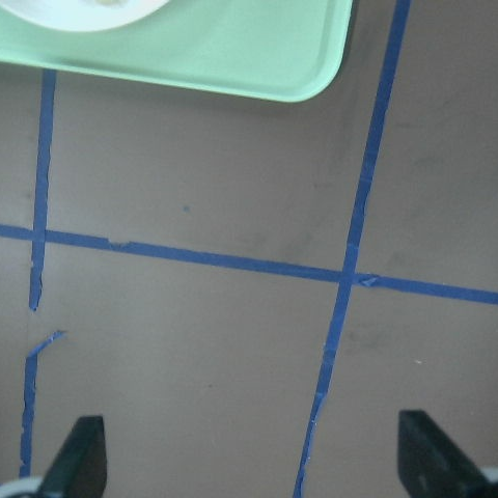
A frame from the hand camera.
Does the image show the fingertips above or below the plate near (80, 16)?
below
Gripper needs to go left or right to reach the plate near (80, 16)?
left
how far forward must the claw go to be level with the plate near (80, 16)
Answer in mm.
187
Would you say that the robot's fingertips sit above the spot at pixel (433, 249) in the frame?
no
